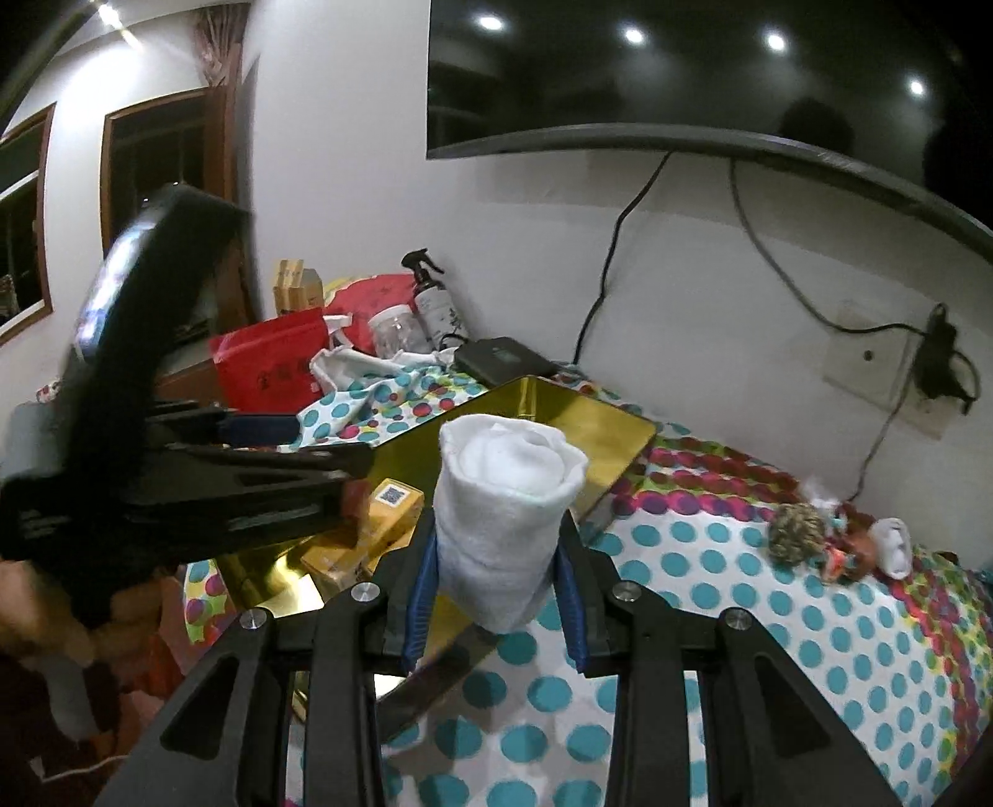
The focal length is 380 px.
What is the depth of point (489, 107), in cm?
31.9
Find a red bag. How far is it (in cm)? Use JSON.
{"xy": [264, 362], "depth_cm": 42.5}
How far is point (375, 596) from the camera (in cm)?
7.6
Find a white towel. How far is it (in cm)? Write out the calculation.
Pixel: (508, 480)
Edge pixels: (435, 510), (557, 537)
Apparent span = √((557 − 435)² + (537 − 510)²) = 125 px
Physical span ≈ 3.2 cm
Depth = focal length × physical span / apparent span = 380 × 3.2 / 125 = 9.7 cm
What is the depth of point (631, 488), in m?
0.30
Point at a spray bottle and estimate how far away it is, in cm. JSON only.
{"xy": [435, 309], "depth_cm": 56.5}
